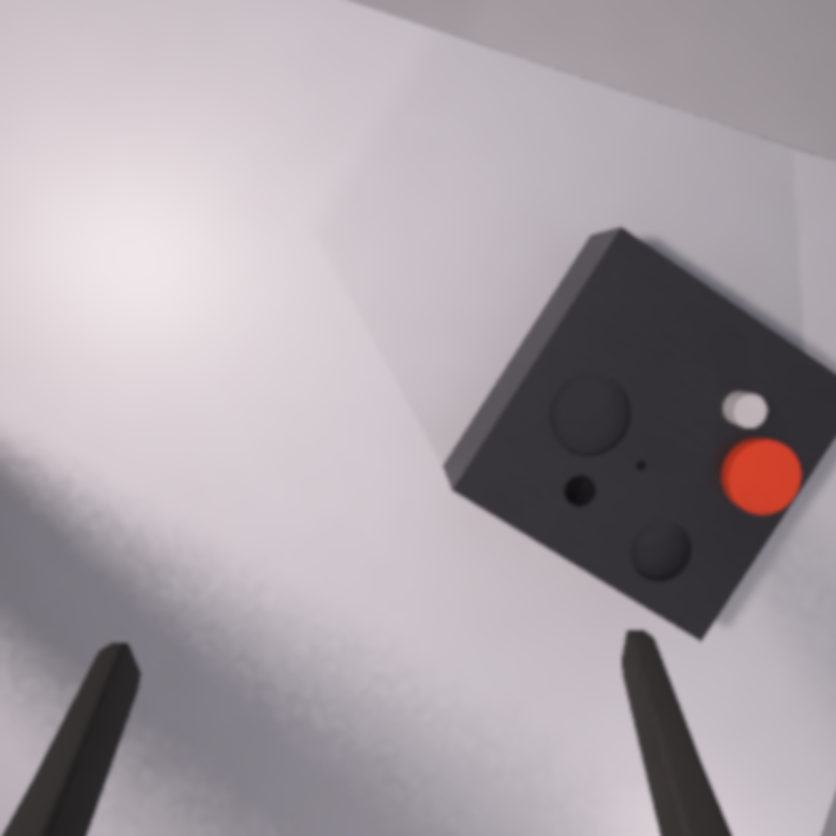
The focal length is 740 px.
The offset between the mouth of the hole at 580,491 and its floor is 23 millimeters.
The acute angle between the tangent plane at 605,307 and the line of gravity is 90 deg.
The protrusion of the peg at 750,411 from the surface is 12 millimeters.
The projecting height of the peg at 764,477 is 8 millimeters.
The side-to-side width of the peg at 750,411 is 18 millimeters.
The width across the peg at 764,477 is 40 millimeters.
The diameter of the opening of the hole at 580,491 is 18 millimeters.
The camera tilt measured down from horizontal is 80 deg.
